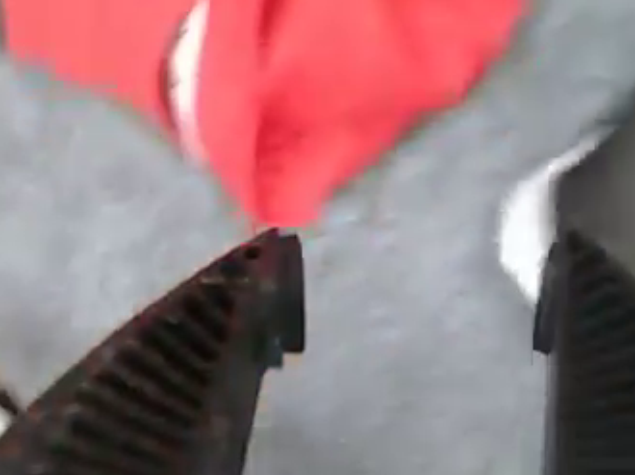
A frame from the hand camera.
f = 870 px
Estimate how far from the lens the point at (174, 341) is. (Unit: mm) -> 107 mm
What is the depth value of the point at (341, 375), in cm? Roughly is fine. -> 28 cm
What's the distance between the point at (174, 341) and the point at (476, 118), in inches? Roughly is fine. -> 6 in
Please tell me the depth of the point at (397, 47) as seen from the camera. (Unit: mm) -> 230 mm
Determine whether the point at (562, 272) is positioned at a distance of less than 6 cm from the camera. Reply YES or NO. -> NO
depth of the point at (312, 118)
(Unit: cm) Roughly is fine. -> 24 cm
